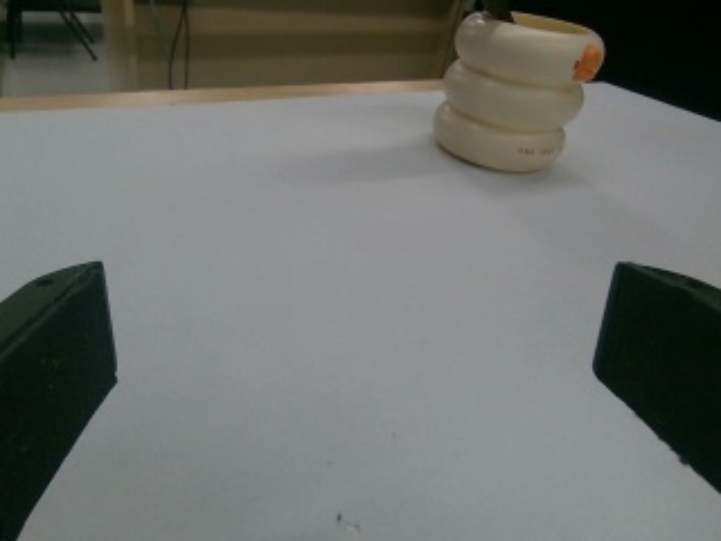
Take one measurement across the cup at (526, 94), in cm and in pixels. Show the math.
Physical span ≈ 9.8 cm
Edge pixels: (447, 73), (580, 108)
Span in the image = sqrt((580 - 447)^2 + (108 - 73)^2) = 138 px
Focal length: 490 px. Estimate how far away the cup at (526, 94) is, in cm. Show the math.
Depth = focal length * physical span / span in the image = 490 * 9.8 / 138 = 34.8 cm
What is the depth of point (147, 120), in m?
0.39
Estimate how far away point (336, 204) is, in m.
0.31
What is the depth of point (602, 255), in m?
0.29
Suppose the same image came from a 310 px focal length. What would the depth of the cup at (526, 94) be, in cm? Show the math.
Depth = focal length * physical span / span in the image = 310 * 9.8 / 138 = 22.0 cm
